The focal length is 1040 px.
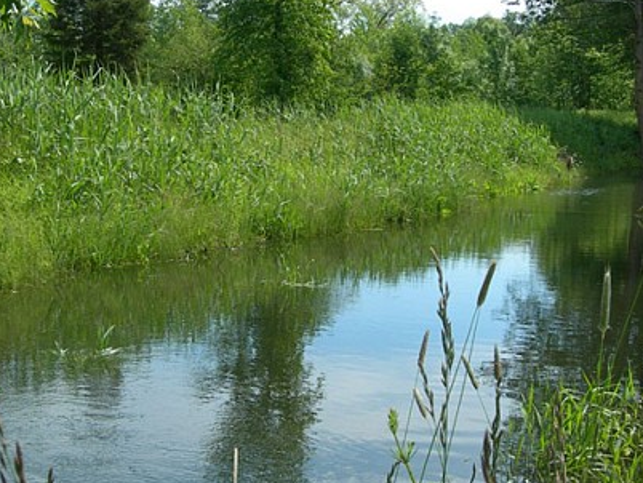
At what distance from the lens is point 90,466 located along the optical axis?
572 cm

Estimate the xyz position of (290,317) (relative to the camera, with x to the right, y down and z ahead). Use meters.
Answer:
(-0.30, 0.74, 10.08)

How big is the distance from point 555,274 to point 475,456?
731 centimetres

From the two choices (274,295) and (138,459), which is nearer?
(138,459)

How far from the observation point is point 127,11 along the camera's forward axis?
50.2 m

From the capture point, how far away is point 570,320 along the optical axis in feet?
32.7

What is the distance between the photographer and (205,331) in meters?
9.35

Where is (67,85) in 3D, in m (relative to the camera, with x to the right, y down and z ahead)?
(-3.49, -2.14, 14.21)

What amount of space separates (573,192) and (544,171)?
240 centimetres

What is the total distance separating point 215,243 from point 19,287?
3467mm

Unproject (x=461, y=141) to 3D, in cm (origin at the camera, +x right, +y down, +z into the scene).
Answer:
(333, -238, 2487)

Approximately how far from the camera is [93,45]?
50.0 m

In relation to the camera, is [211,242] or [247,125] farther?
[247,125]

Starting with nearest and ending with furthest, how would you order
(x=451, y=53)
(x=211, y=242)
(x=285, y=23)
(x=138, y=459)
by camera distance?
(x=138, y=459)
(x=211, y=242)
(x=285, y=23)
(x=451, y=53)

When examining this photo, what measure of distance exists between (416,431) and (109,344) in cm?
334

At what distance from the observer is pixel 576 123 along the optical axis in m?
37.9

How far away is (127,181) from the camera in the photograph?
13.5 m

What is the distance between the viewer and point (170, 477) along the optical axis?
5.64 metres

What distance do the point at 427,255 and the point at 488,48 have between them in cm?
4395

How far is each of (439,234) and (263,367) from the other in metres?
9.17

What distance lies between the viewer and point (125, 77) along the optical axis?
1500cm

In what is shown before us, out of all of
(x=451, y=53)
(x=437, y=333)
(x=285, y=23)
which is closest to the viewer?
(x=437, y=333)

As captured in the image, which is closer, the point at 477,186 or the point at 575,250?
the point at 575,250
